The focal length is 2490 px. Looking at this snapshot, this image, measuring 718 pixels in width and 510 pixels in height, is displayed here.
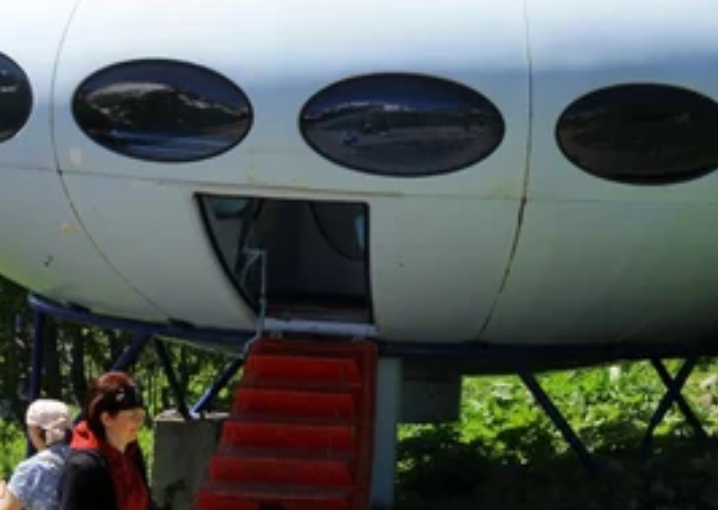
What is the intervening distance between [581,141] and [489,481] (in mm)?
3525

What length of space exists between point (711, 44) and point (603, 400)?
5.49m

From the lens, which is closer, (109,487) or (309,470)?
(109,487)

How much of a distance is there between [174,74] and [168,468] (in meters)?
3.79

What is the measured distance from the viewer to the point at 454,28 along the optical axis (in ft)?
55.5

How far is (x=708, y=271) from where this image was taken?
59.0 ft

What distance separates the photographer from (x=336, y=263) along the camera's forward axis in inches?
804

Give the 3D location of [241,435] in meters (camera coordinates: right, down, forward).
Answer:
(-0.86, 1.33, 18.39)

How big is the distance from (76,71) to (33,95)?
463mm

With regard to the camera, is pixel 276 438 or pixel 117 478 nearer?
pixel 117 478

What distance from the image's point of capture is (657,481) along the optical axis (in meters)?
18.5

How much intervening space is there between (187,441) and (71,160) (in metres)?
2.84

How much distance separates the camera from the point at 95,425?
1006 centimetres

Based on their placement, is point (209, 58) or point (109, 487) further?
point (209, 58)

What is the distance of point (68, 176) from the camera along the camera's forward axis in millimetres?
18029

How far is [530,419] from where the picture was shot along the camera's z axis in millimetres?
21456

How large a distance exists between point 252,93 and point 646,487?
14.0 feet

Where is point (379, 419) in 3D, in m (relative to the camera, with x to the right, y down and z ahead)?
(0.15, 1.23, 18.59)

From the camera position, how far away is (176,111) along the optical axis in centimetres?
1743

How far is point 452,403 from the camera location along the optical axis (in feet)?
65.2

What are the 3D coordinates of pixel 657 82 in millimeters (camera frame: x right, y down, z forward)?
(2058, -1192, 17065)
